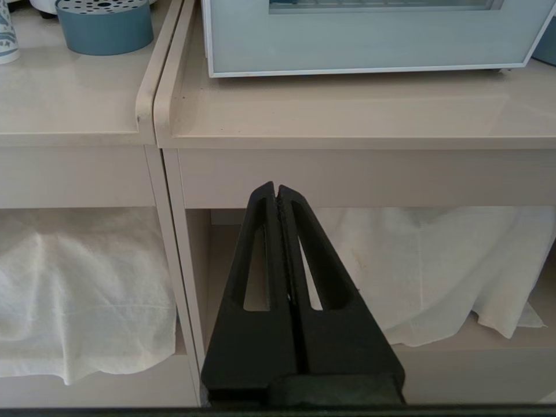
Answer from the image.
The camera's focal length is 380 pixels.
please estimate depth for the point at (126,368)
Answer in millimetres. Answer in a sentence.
The range from the camera to the point at (126,368) is 673 mm.
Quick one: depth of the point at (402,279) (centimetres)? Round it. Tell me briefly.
The depth of the point at (402,279) is 69 cm.
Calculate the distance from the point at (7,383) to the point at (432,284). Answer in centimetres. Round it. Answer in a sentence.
A straight line from the point at (7,383) to the point at (432,284) would be 81 cm long.
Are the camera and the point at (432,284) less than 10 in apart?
No
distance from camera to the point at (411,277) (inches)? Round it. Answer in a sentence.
Seen from the camera, the point at (411,277) lies at a depth of 27 in.
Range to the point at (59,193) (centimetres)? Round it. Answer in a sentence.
Measured from the camera, the point at (59,193) is 39 cm away.
